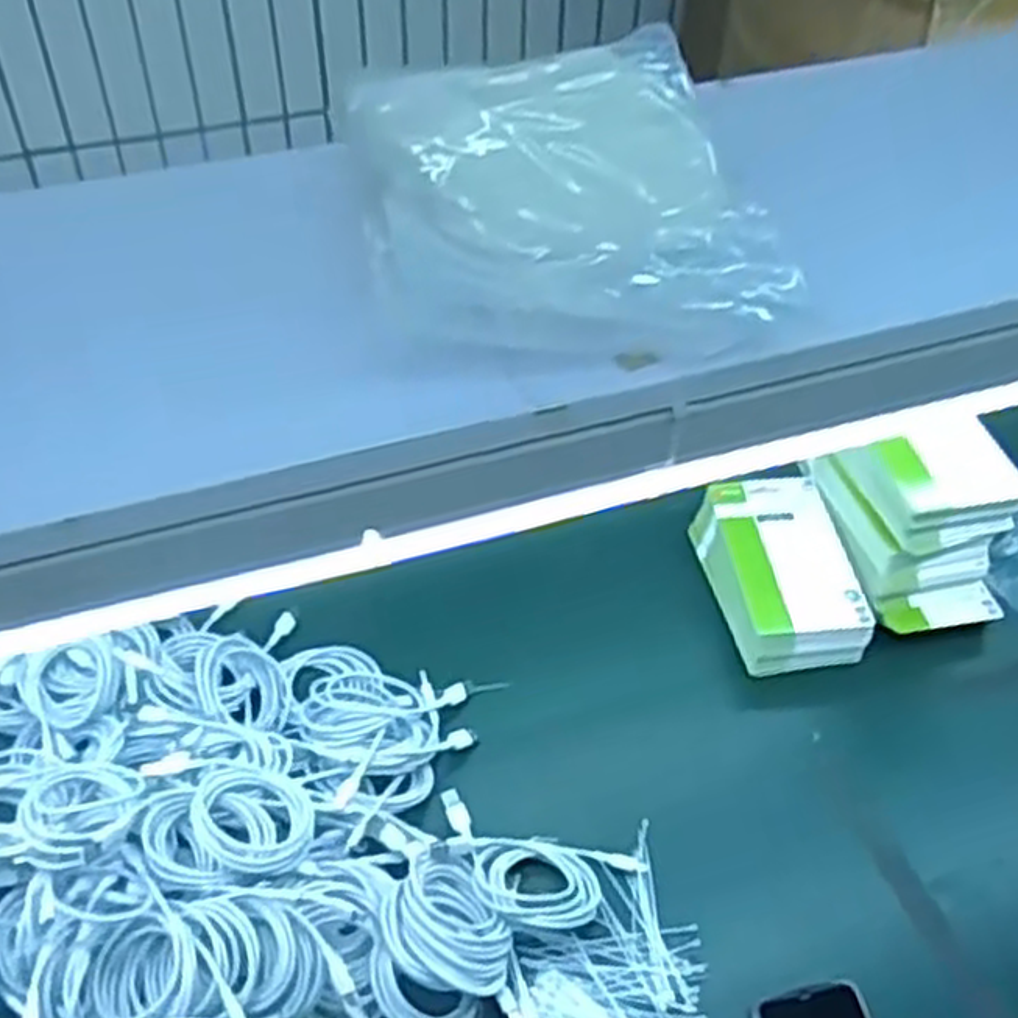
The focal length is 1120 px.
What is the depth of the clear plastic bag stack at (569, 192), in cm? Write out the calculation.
Opposite edges: (373, 267), (800, 270)
Physical span ≈ 21.6 cm
Span in pixels = √((800 − 373)² + (270 − 267)²) = 427 px
Distance = focal length × physical span ÷ span in pixels = 1120 × 21.6 ÷ 427 = 56.7 cm
